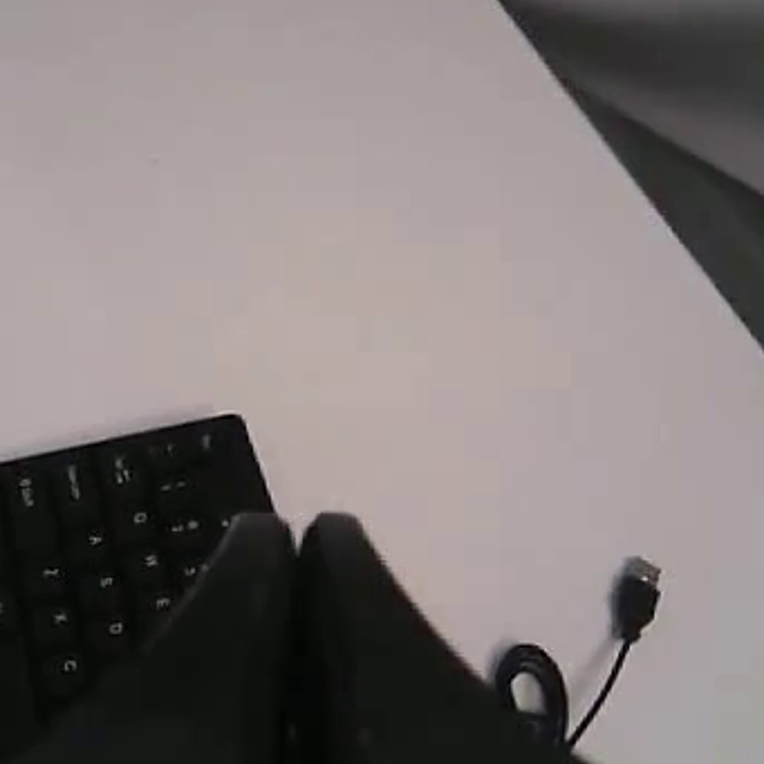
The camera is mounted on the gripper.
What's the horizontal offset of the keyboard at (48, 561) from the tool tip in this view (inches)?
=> left 3.5 in
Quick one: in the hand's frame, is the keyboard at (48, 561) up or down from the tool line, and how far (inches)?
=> down 6.1 in
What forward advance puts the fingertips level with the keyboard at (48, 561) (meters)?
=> 0.271 m
